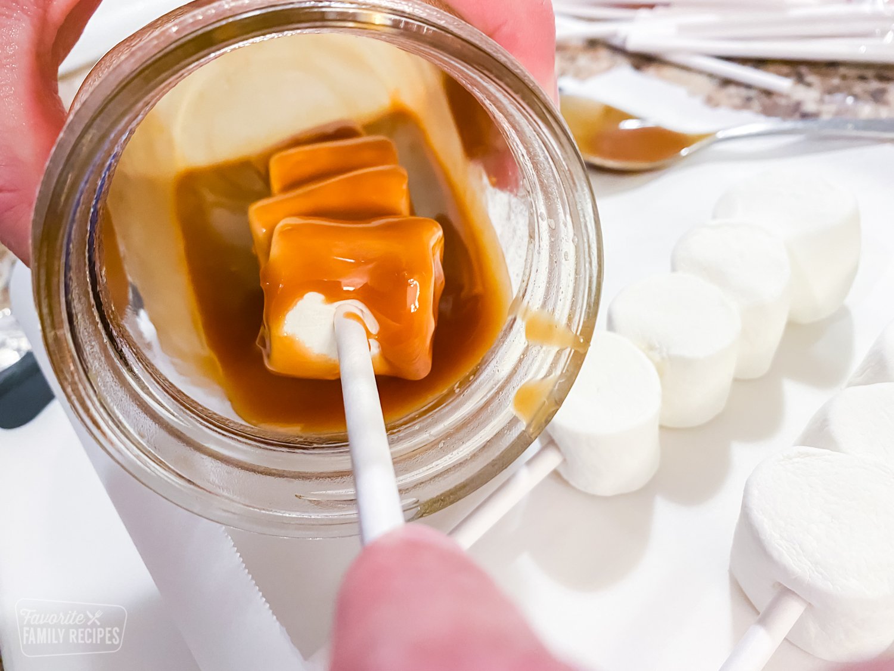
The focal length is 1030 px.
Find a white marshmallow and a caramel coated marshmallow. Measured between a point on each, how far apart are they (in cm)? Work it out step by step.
White marshmallow: pixel (610, 419), depth ≈ 18.3 cm
Caramel coated marshmallow: pixel (345, 259), depth ≈ 17.3 cm
Difference in the image plane ≈ 5.4 cm
Depth difference = 18.3 - 17.3 = 1.0 cm
Straight-line distance = √(difference in the image plane² + depth difference²) = √(5.4² + 1.0²) = 5.5 cm
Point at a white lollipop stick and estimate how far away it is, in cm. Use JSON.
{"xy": [366, 432], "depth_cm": 14.4}
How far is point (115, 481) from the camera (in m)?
0.190
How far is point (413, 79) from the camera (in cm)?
19.3
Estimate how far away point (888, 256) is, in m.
0.230
